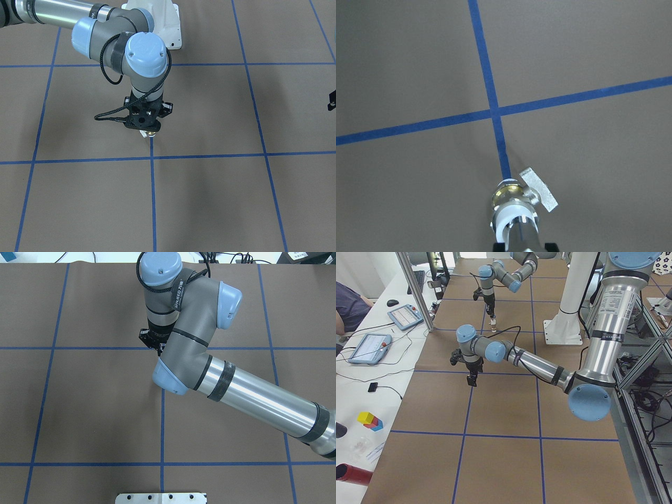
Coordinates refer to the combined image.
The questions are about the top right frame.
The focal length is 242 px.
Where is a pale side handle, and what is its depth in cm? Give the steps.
Position in the image: (539, 190)
Edges: (525, 169), (554, 208)
Span in the image = √((554 - 525)² + (208 - 169)²) = 49 px
Real span ≈ 4.6 cm
Distance from the camera = focal length · real span / span in the image = 242 · 4.6 / 49 = 22.7 cm
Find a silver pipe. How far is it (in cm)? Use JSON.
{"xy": [521, 238], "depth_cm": 15.2}
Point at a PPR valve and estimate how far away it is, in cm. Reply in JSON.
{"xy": [514, 198], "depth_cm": 20.7}
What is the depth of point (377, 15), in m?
0.26
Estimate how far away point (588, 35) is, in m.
0.27
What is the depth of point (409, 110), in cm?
27.0
